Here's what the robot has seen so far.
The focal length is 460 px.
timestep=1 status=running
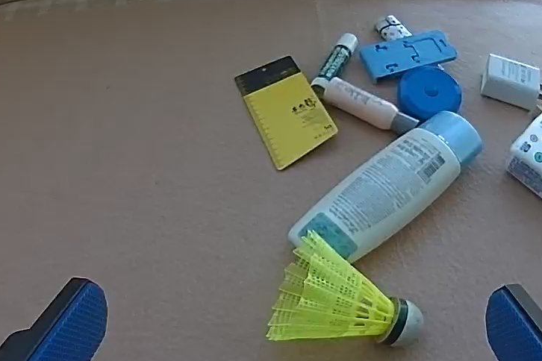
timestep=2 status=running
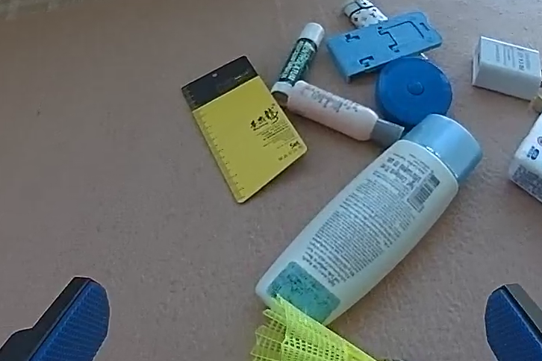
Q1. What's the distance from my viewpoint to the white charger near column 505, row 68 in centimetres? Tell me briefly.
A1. The white charger near column 505, row 68 sits about 29 cm away.

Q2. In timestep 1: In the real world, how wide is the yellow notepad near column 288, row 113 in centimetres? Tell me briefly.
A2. Looks like 5 cm.

